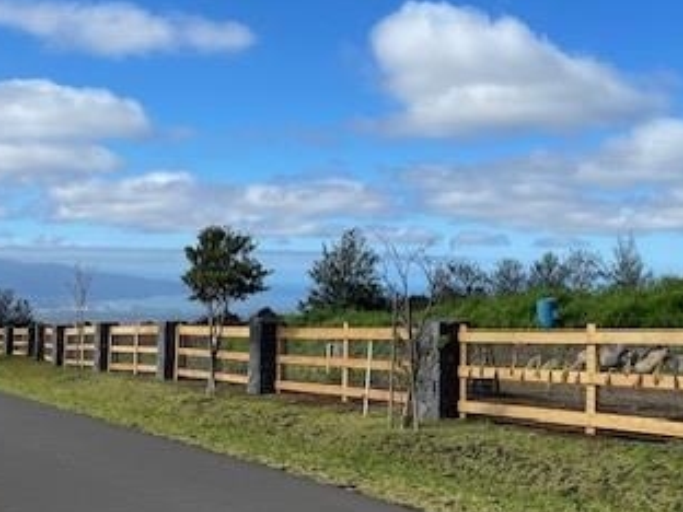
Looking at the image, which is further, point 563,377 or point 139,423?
point 139,423

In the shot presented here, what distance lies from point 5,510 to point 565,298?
20101 mm

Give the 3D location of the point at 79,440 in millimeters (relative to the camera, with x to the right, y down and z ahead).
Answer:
(-3291, 2331, 16952)

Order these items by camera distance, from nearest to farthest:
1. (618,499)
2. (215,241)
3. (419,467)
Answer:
1. (618,499)
2. (419,467)
3. (215,241)

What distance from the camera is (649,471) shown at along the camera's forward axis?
12979 millimetres

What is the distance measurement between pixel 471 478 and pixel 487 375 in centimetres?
460

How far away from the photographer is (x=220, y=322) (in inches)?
1117

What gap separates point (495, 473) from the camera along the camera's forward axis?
540 inches

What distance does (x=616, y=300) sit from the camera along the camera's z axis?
28.0 metres

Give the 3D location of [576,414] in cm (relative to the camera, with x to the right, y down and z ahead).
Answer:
(284, 192, 1602)

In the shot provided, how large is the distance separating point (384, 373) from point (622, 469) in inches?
316

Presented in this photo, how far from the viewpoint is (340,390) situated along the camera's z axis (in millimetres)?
22083

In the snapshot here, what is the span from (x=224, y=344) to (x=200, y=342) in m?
1.50

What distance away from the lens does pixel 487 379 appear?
18672 mm

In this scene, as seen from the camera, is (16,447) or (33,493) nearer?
(33,493)

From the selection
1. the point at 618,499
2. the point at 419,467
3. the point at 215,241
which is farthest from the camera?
the point at 215,241

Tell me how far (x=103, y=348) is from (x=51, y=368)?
4067mm

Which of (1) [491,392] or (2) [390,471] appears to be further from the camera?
(1) [491,392]

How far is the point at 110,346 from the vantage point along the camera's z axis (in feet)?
118

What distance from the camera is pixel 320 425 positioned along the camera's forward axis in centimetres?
1884

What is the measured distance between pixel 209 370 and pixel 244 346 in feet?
4.97

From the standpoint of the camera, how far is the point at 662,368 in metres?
23.6

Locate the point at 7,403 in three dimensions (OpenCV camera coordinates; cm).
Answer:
(-601, 266, 2430)
